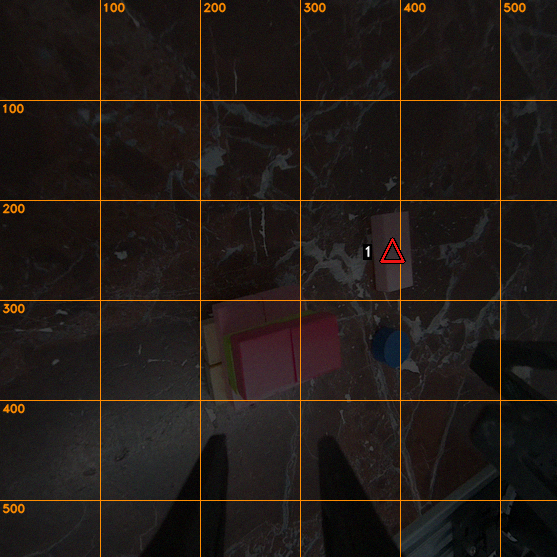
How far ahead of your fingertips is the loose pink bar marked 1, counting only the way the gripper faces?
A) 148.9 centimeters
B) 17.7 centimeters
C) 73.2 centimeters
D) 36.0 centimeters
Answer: B
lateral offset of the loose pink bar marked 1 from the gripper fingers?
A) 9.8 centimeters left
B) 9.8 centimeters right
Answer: B
